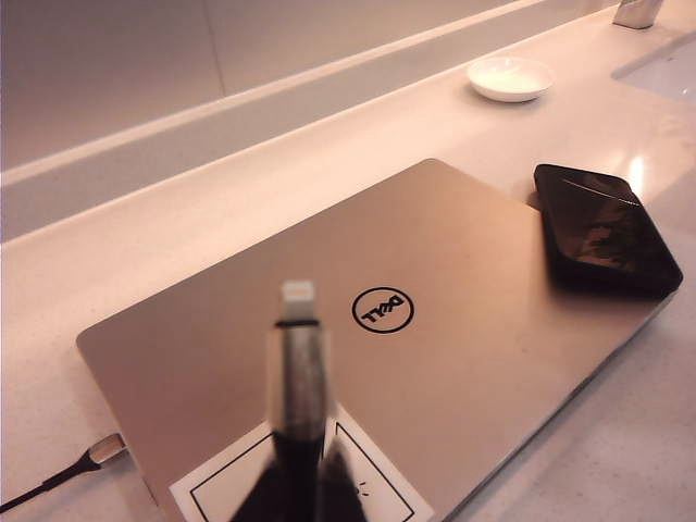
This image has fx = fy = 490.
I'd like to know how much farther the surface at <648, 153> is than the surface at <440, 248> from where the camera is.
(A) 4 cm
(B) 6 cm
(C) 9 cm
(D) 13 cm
(D) 13 cm
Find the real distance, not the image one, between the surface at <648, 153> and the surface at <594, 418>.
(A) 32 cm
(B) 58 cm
(A) 32 cm
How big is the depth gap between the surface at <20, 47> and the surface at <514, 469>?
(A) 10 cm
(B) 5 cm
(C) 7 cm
(A) 10 cm
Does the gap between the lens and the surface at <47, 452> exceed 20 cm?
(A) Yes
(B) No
(A) Yes
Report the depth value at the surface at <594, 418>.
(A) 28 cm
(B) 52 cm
(A) 28 cm
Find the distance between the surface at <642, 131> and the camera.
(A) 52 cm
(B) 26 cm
(A) 52 cm
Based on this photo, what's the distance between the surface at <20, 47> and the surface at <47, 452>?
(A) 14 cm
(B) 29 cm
(B) 29 cm
